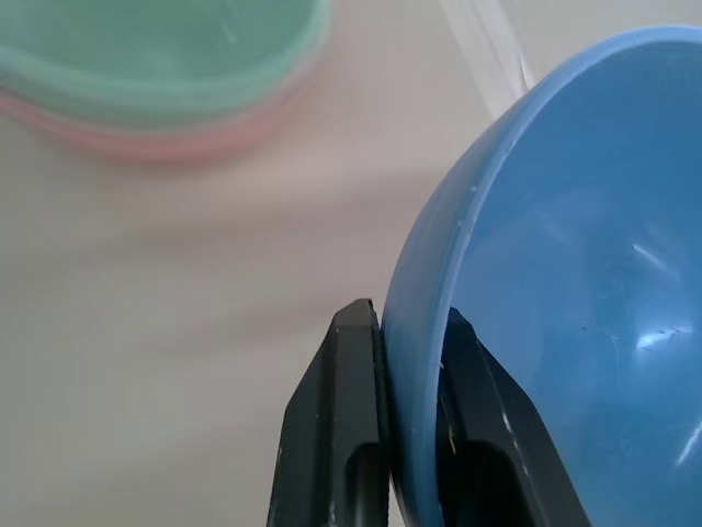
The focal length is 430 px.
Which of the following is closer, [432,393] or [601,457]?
[432,393]

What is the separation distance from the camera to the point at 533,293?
0.131 m

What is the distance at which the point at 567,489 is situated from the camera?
0.056 metres

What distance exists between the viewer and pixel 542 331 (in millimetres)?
133

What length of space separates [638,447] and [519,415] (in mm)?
117

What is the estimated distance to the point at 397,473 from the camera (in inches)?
2.56

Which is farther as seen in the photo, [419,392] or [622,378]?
[622,378]

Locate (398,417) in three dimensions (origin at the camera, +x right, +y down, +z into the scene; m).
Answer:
(0.008, 0.023, 0.066)

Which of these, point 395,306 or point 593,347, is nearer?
point 395,306

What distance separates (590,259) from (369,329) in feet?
0.319

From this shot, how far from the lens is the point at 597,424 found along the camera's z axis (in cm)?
14.3

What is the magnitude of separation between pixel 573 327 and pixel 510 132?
0.096 meters

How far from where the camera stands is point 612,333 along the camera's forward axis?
14.2 centimetres

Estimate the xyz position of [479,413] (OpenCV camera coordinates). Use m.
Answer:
(0.019, 0.021, 0.061)

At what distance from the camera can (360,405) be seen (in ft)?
0.203

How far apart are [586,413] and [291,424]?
0.122 metres

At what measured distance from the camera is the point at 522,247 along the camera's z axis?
0.126m

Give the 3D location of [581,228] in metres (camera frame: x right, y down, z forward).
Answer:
(0.073, -0.011, 0.132)

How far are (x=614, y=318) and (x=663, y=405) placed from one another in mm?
36

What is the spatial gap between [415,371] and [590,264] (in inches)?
3.99

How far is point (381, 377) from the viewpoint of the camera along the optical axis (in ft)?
0.222
